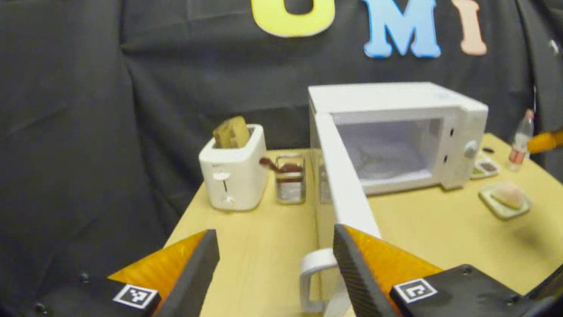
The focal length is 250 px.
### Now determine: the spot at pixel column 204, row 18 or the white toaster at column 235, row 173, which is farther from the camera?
the spot at pixel column 204, row 18

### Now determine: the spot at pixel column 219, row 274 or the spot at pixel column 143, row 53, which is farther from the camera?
the spot at pixel column 143, row 53

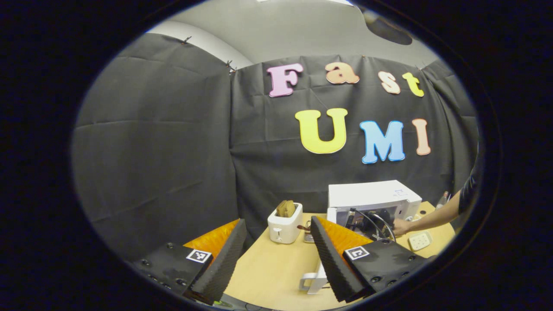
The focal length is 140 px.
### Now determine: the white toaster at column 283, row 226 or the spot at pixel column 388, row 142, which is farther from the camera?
the spot at pixel column 388, row 142

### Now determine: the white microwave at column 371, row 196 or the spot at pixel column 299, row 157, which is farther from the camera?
the spot at pixel column 299, row 157

